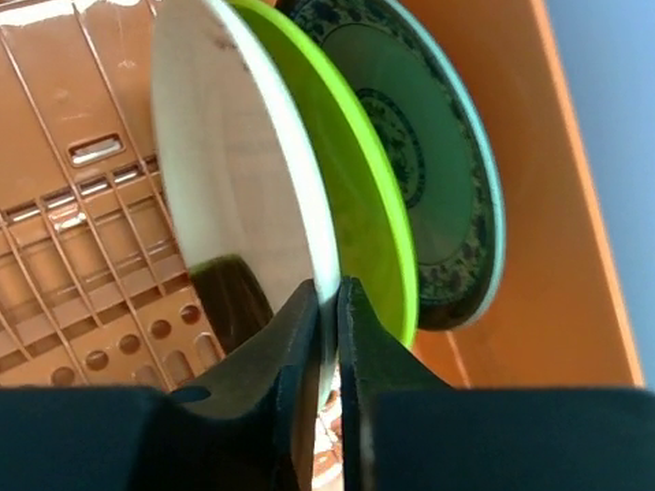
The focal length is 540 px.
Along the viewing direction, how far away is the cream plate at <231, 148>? 19.4 cm
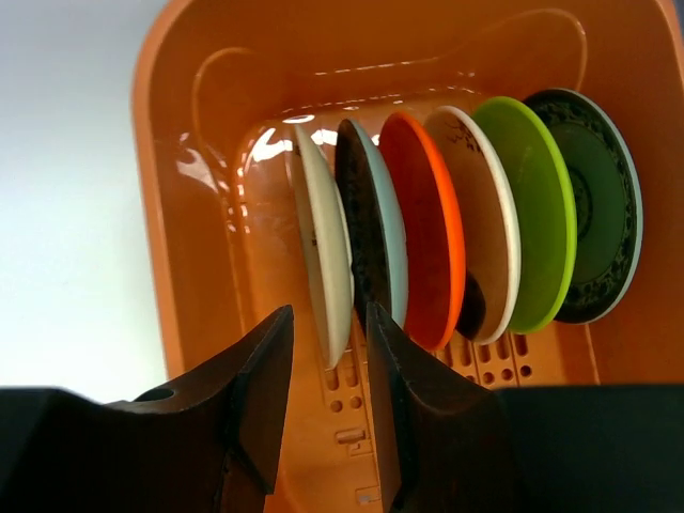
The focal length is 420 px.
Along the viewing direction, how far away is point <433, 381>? 8.1 cm
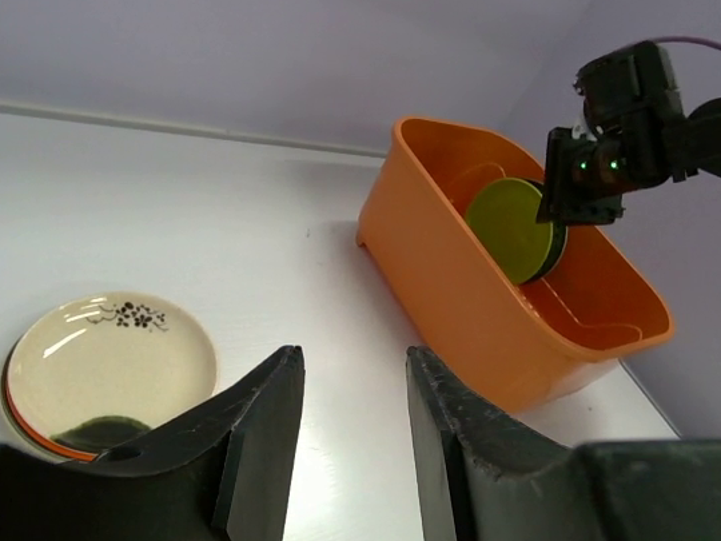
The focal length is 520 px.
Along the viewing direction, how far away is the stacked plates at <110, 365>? 42.8 cm
